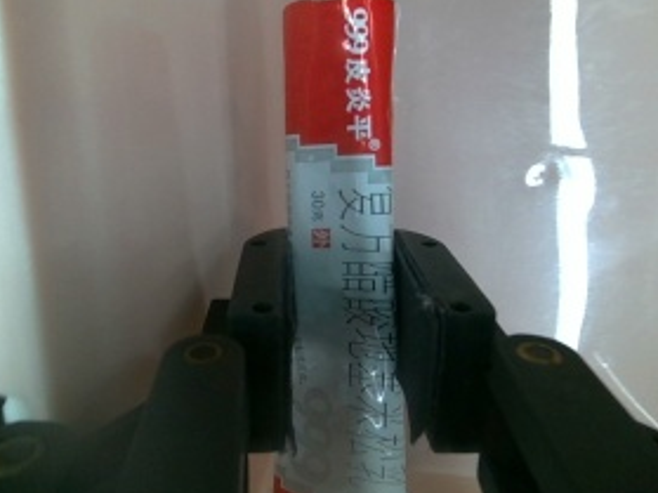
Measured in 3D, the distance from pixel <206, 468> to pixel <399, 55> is 0.142m.
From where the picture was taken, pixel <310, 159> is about 0.099m away.
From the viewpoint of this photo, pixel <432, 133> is 0.165m away.
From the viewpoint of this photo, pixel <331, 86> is 0.095m away.
